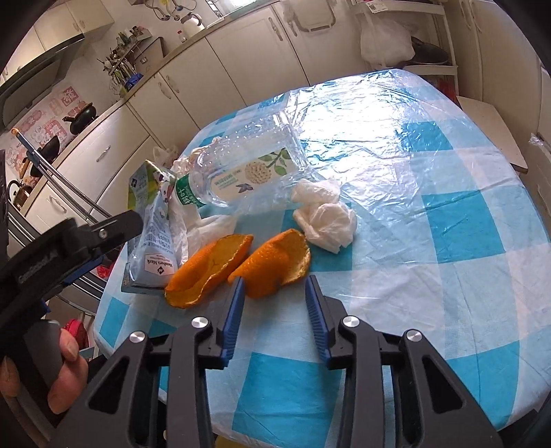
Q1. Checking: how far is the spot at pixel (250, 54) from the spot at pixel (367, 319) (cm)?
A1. 113.5

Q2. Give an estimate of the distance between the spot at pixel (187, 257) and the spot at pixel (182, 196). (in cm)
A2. 6.6

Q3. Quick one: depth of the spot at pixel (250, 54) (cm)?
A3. 76.4

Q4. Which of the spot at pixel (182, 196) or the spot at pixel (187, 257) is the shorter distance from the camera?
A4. spot at pixel (187, 257)

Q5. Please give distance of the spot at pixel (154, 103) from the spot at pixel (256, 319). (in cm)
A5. 146.3

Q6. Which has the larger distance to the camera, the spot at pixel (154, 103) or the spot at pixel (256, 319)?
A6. spot at pixel (154, 103)

